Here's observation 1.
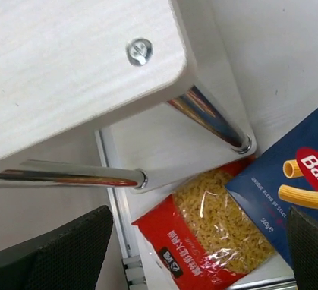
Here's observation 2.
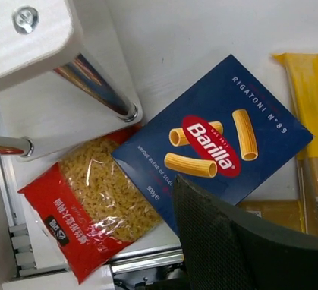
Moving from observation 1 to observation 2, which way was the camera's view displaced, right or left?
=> Right
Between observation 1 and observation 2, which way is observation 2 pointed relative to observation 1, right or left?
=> Right
